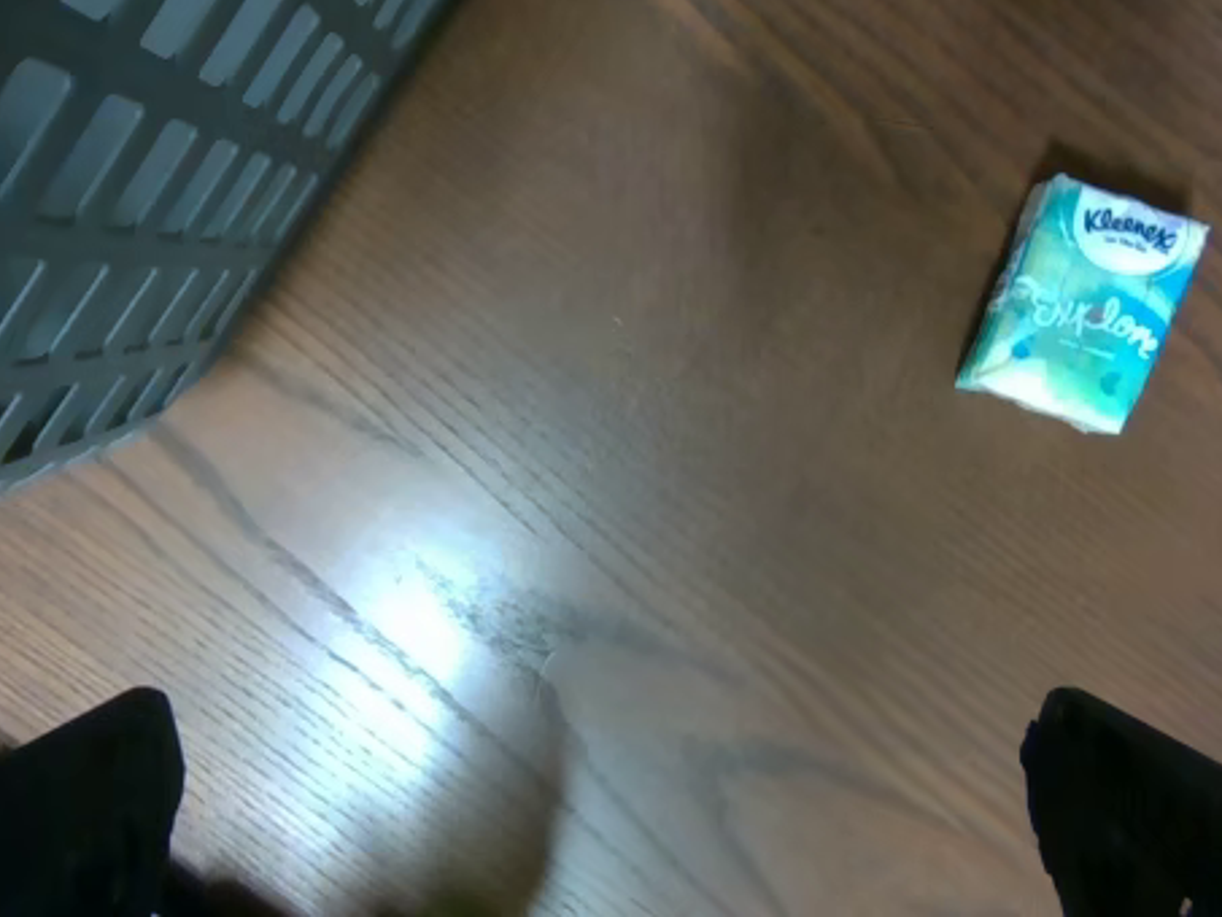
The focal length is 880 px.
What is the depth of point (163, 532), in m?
0.343
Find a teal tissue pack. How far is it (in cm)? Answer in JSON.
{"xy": [1107, 252], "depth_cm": 28.0}
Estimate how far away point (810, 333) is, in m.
0.319
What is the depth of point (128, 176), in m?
0.186
